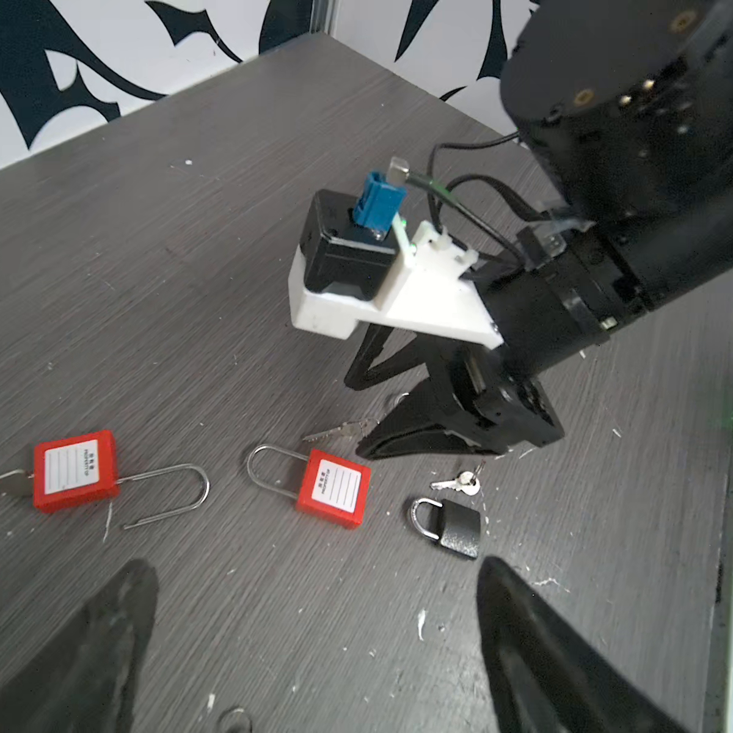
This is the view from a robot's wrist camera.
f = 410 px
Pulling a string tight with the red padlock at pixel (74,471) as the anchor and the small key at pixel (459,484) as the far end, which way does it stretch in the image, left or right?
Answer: Right
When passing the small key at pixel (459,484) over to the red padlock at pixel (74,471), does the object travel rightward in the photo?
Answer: No
